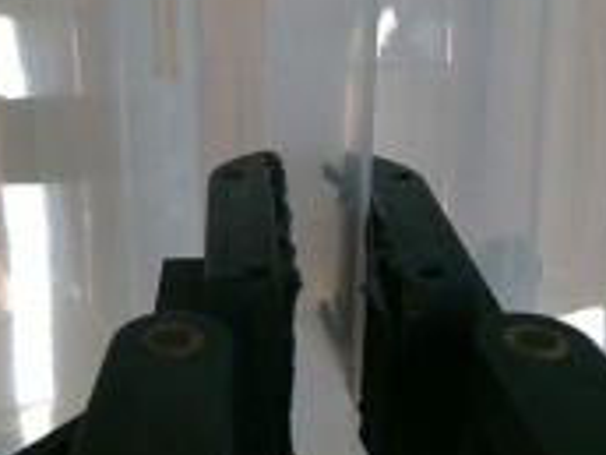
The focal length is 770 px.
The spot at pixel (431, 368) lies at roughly 0.077 m from the camera.
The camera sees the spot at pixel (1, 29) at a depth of 0.244 m.
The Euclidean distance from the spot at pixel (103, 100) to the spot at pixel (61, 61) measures 0.019 m.
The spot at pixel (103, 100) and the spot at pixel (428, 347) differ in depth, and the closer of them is the spot at pixel (428, 347).
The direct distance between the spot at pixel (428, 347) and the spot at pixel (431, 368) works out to 0.002 m.
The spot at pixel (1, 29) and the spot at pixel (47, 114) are 0.032 m apart.
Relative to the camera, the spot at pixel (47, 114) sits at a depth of 0.254 m.
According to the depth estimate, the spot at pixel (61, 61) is 0.254 m from the camera.
